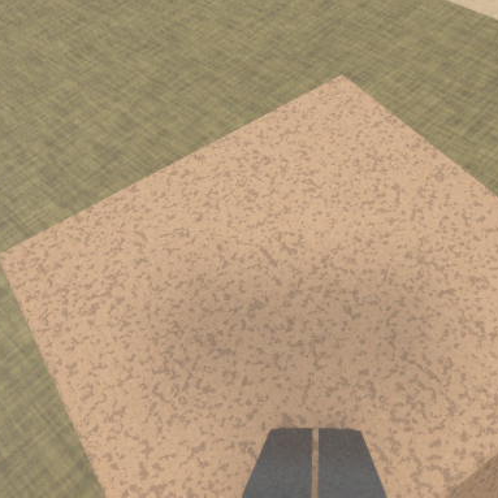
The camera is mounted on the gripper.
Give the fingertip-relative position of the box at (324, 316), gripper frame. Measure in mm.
Right 2 mm; up 5 mm; forward 36 mm.

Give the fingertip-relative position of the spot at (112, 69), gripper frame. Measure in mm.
Left 121 mm; up 25 mm; forward 290 mm.

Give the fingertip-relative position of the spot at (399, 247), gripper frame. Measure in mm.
Right 20 mm; up 16 mm; forward 51 mm.

